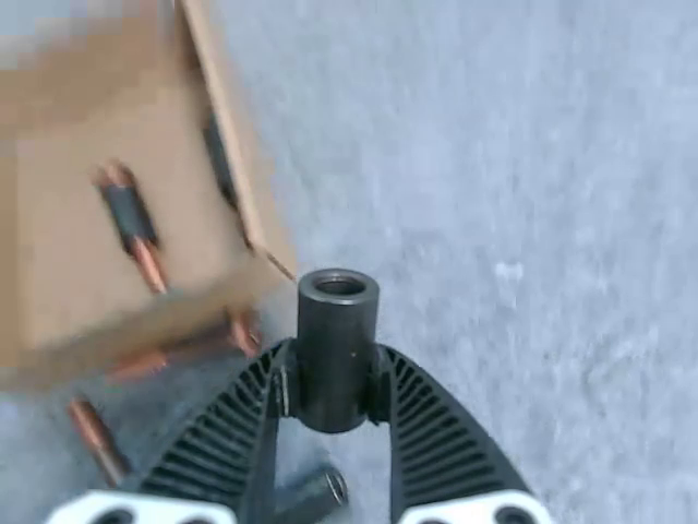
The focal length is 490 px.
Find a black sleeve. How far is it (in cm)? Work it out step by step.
Location: (338, 328)
Endpoints: (334, 432), (339, 269)
Span in pixels = √((339 - 334)² + (432 - 269)²) = 163 px
Physical span ≈ 4.0 cm
Distance from the camera = focal length · physical span / span in pixels = 490 · 4.0 / 163 = 12.0 cm
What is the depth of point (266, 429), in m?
0.10
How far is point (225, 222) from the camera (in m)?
0.26
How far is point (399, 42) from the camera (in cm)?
27.2
